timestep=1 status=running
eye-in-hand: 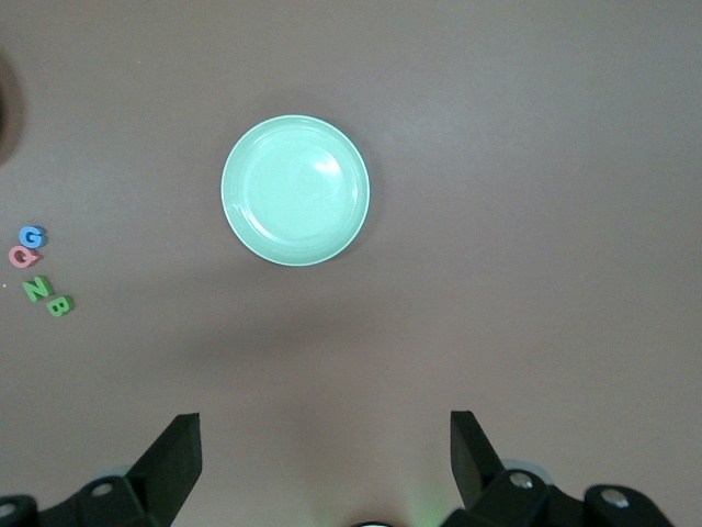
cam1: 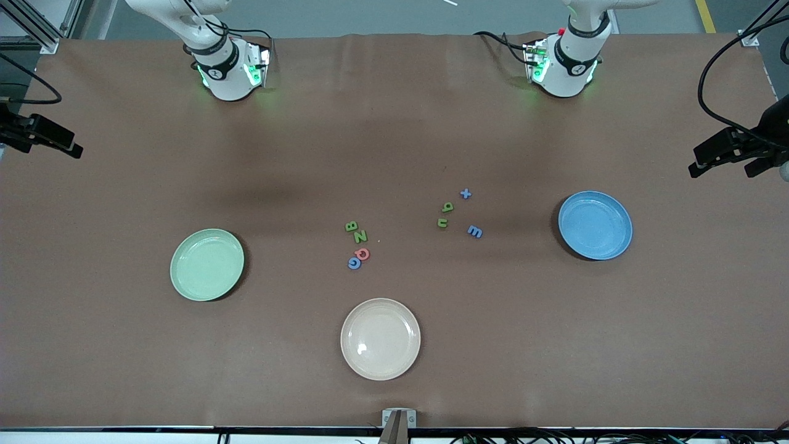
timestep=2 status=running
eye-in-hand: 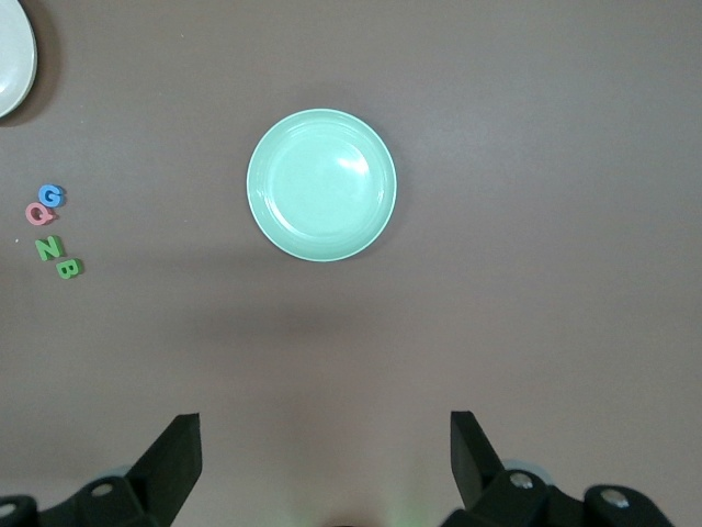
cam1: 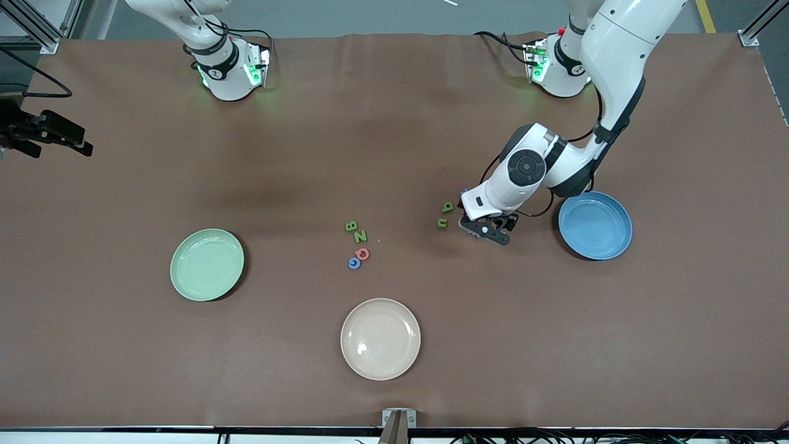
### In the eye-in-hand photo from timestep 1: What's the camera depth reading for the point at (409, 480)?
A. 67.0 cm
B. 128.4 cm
A. 67.0 cm

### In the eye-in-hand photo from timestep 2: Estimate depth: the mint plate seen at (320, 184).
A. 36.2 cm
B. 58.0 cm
B. 58.0 cm

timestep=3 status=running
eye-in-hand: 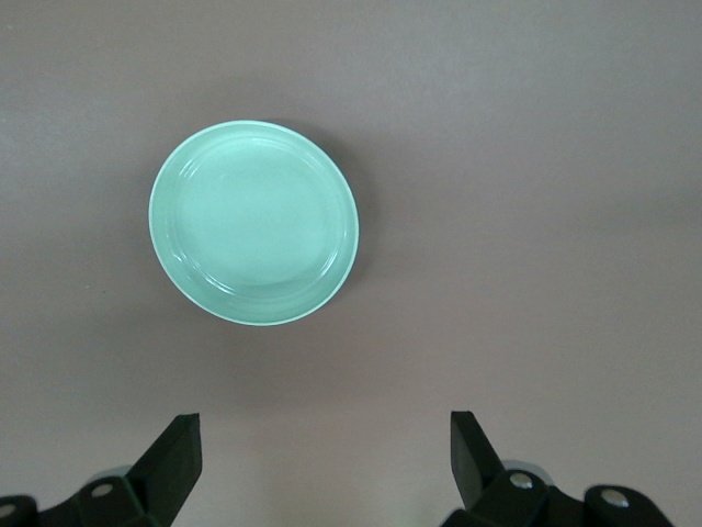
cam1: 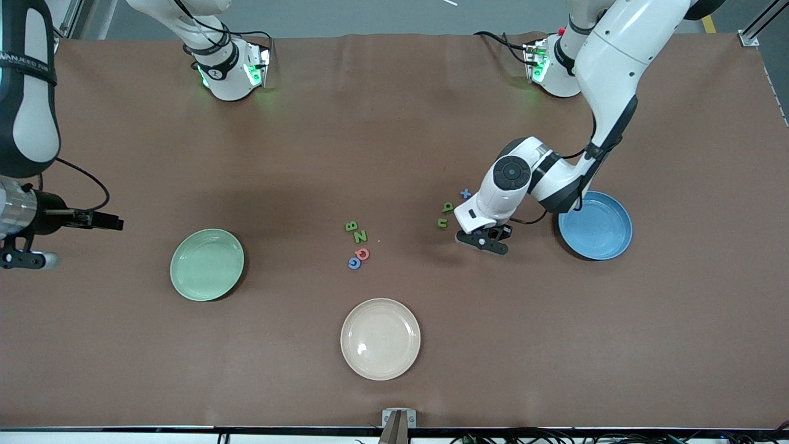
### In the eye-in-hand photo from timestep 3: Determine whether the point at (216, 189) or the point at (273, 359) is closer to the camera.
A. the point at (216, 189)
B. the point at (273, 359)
A. the point at (216, 189)

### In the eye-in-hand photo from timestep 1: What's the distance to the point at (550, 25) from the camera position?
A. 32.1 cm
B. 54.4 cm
B. 54.4 cm

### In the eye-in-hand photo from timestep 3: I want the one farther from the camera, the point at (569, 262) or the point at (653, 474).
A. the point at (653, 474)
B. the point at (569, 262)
A. the point at (653, 474)

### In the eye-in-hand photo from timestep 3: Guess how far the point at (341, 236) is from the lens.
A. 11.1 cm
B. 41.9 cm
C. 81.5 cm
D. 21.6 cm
B. 41.9 cm

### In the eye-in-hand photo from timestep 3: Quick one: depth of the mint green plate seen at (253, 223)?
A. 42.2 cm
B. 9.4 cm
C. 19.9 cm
A. 42.2 cm

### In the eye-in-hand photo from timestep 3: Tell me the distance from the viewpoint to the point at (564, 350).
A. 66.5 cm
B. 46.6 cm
B. 46.6 cm

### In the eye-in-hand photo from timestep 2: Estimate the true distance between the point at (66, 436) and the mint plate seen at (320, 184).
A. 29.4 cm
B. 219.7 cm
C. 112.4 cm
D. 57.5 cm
D. 57.5 cm

